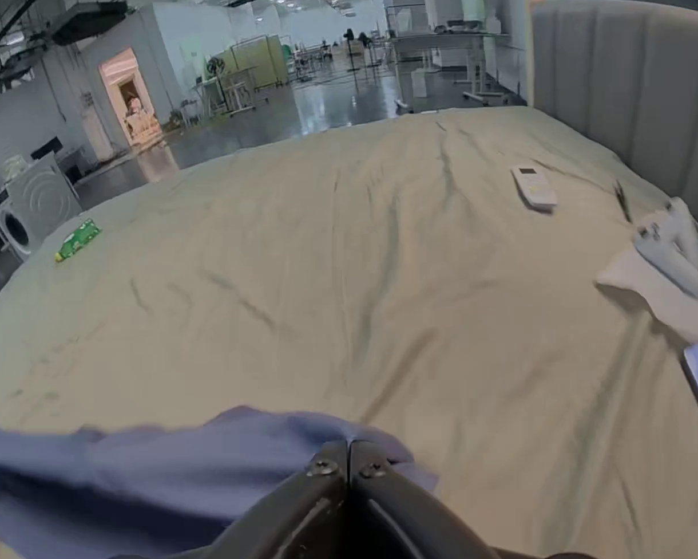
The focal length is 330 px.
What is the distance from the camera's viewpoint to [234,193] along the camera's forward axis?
0.676 m

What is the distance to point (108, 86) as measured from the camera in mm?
5005

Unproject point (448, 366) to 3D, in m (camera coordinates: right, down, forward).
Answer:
(0.087, 0.076, 0.269)

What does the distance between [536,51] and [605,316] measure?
87.1 cm

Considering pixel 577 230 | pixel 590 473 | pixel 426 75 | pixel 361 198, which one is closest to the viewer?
pixel 590 473

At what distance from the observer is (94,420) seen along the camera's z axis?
0.286 meters

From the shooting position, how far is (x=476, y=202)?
0.457 meters

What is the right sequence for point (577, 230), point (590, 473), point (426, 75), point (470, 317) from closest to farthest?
point (590, 473)
point (470, 317)
point (577, 230)
point (426, 75)

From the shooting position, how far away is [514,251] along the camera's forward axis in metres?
0.364

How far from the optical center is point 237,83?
199.93 inches

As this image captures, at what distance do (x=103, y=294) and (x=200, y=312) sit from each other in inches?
10.97

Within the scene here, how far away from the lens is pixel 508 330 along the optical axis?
28.3 centimetres

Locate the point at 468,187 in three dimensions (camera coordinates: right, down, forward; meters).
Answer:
(0.193, -0.152, 0.495)

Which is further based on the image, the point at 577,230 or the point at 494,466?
the point at 577,230

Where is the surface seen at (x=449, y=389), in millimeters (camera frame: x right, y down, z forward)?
(85, 91, 252)

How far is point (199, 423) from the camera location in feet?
0.888

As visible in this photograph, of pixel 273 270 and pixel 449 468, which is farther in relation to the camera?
pixel 273 270

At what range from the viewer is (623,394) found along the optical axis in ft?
0.648

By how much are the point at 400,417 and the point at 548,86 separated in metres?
0.950

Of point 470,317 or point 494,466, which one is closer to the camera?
point 494,466

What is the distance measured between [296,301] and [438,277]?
16.5 cm

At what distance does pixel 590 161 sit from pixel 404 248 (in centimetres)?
46.4

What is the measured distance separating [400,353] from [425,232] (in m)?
0.195
